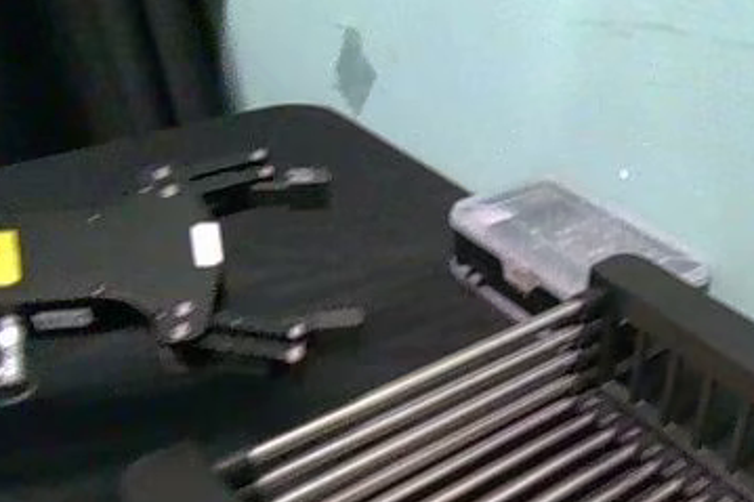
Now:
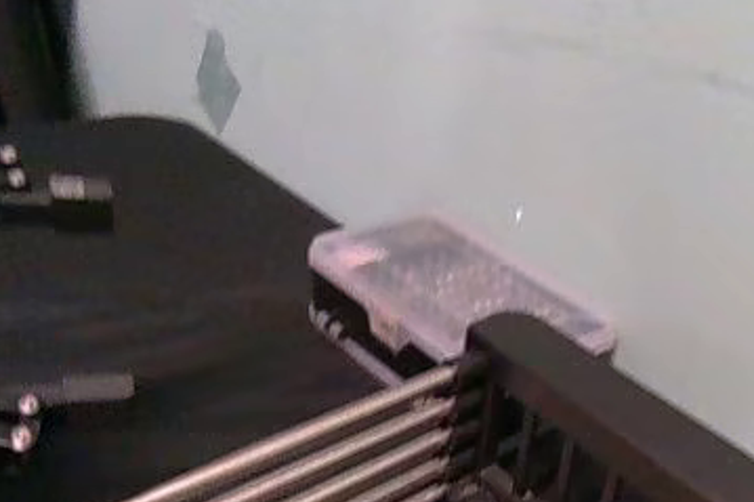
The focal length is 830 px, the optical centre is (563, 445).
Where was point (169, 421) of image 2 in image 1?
[351, 356]
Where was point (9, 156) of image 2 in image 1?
[259, 156]
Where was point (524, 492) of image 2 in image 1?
[637, 400]
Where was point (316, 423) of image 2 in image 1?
[480, 344]
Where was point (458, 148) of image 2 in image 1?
[571, 119]
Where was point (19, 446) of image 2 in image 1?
[293, 359]
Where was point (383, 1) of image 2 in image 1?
out of view
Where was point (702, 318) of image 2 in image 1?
out of view
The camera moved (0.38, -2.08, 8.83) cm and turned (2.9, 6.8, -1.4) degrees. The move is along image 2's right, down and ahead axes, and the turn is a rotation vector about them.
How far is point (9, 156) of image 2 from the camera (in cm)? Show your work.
Match in image 1: (259, 156)
Lens distortion: too large to triangulate
Depth by eye ≈ 26.4 cm
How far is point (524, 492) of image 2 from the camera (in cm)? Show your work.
Match in image 1: (637, 400)
Lens distortion: small
Without the rotation = (637, 400) rotated by (-2.9, -6.8, 1.4) degrees = (539, 443)
Disparity in y = 443 - 492 = -49 px
Pixels from centre = 443 - 445 = -2 px
Depth = (focal length · move down - pixels from centre · move ahead) / disparity = (830 · (-2.08) - (-2) · 8.83) / (-49) = (-1726.4 - (-17.66)) / (-49) = -1708.74 / (-49) = 34.9 cm
